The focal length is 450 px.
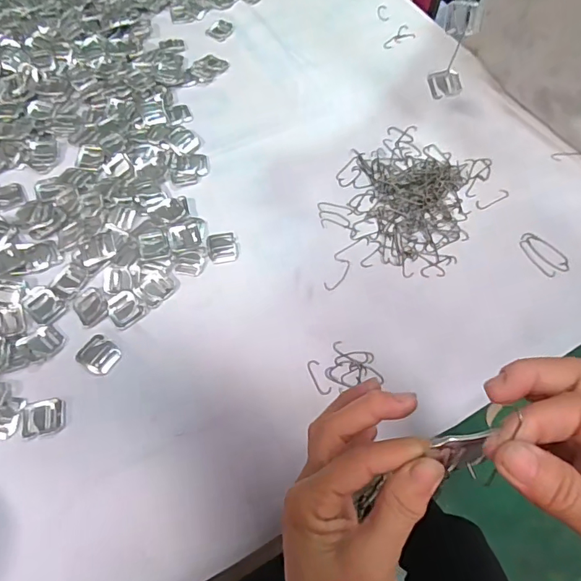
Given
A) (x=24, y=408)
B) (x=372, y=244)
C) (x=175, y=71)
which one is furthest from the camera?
(x=175, y=71)

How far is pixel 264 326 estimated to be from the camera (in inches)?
17.07

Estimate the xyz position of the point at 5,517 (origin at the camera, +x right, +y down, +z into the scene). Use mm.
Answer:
(-221, 176, 350)

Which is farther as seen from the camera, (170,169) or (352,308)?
(170,169)

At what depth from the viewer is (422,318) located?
0.437m

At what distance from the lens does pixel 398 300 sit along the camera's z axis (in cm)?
44.6

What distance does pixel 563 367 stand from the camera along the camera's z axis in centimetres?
20.4

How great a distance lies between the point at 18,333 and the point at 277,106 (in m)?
0.393

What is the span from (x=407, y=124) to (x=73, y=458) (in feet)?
1.685

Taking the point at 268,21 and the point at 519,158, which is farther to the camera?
the point at 268,21

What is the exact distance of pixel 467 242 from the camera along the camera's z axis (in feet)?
1.582

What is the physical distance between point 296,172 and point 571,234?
30.9cm

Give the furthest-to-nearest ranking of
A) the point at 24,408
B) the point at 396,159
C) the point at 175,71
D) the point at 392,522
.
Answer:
the point at 175,71
the point at 396,159
the point at 24,408
the point at 392,522

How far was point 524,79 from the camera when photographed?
0.535 metres

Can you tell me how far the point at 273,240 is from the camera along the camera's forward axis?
0.478 m

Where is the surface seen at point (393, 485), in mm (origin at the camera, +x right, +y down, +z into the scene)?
(47, 89, 205)

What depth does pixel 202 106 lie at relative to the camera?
0.574 m

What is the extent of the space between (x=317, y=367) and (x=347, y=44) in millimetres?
483

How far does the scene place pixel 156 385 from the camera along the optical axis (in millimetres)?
403

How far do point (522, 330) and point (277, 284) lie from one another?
0.244 metres

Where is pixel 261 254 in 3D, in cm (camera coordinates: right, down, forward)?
(-3.1, -3.8, 47.1)

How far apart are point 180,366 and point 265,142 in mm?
291

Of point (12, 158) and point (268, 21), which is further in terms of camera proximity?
point (268, 21)
